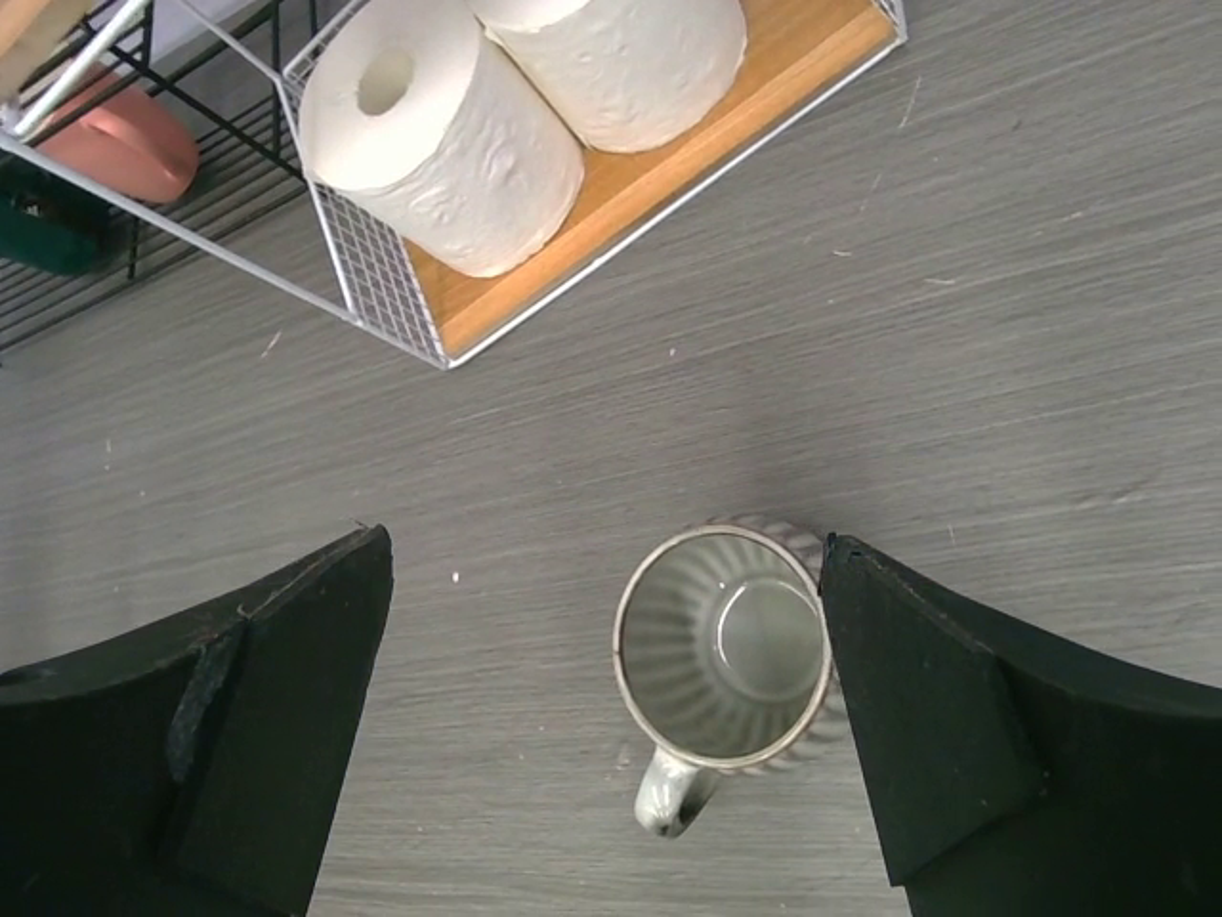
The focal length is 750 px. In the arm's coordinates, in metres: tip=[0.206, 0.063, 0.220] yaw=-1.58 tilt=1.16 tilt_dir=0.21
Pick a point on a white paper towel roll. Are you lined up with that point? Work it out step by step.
White paper towel roll: pixel (426, 128)
Where the gripper would land if it went straight down: (820, 596)
Offset right in the picture ~ -0.138 m
Offset up in the picture ~ 0.204 m
Picture right, in the arm's axes = (cos(yaw), sin(yaw)) = (cos(-1.58), sin(-1.58)) = (-0.009, -1.000)
Picture up, in the arm's axes = (-sin(yaw), cos(yaw)) = (1.000, -0.009)
Move = offset right * picture right + offset up * picture up = -0.138 * (-0.009, -1.000) + 0.204 * (1.000, -0.009) = (0.205, 0.136) m
Goal = tip + move = (0.206, 0.063) + (0.205, 0.136) = (0.411, 0.199) m
Length of the move = sqrt(0.205**2 + 0.136**2) = 0.246 m
Lined up (within 0.02 m)? 0.246 >= 0.02, so no
